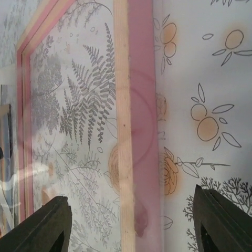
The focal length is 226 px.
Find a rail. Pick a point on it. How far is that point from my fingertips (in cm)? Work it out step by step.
Where the fingertips would meet: at (131, 208), depth ≈ 9.5 cm
Rail: at (134, 78), depth ≈ 13.2 cm
Forward = object depth − fingertip depth = 13.2 − 9.5 = 3.7 cm
Right of the fingertips ≈ 0.3 cm
Down from the fingertips ≈ -6.2 cm
Straight-line distance = √(forward² + right² + down²) = √(3.7² + 0.3² + (-6.2)²) = 7.2 cm
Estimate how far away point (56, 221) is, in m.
0.078
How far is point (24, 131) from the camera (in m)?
0.431
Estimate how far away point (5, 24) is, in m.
0.614
